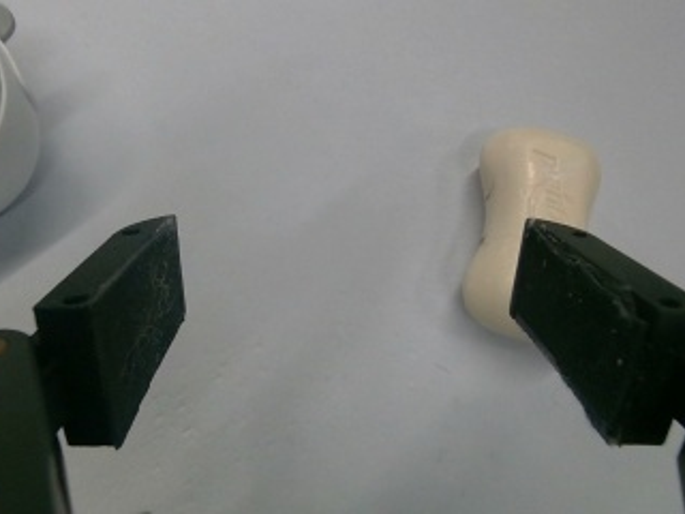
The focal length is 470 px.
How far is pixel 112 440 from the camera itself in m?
0.07

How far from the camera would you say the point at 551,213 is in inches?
7.28

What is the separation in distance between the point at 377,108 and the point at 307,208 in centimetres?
6.6

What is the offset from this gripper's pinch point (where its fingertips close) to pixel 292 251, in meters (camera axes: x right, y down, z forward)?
(-0.021, 0.002, 0.094)

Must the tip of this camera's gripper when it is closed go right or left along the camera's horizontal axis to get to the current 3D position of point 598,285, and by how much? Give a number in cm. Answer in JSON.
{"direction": "right", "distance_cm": 4.4}

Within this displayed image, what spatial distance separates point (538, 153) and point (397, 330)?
0.09 metres

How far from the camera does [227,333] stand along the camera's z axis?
18.6 cm

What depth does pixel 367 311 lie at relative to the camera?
195mm

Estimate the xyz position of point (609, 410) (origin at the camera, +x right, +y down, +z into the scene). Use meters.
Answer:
(0.044, 0.025, 0.079)

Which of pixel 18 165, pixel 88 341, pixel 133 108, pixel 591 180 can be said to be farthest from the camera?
pixel 133 108

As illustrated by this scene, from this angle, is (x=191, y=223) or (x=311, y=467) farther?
(x=191, y=223)

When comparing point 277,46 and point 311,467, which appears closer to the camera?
point 311,467

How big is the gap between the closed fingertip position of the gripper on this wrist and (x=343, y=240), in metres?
0.10

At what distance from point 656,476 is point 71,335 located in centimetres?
21.0

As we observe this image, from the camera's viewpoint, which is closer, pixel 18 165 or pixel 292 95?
pixel 18 165

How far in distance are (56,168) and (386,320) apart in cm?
16.4

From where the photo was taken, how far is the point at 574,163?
0.19m

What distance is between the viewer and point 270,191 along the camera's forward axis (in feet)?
0.69

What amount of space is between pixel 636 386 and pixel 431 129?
0.580ft

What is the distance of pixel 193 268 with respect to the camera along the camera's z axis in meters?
0.19

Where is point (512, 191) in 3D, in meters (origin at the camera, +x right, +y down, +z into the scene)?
(0.068, -0.026, 0.191)

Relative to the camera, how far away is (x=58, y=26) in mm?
233

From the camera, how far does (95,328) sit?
0.07 meters

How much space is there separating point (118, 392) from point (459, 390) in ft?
0.47

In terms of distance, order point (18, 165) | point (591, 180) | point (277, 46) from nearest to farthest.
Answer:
point (18, 165)
point (591, 180)
point (277, 46)

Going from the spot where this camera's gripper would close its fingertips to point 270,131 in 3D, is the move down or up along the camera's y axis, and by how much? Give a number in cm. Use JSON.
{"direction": "up", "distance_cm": 5.6}

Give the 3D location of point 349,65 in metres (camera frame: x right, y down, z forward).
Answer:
(0.004, -0.099, 0.240)
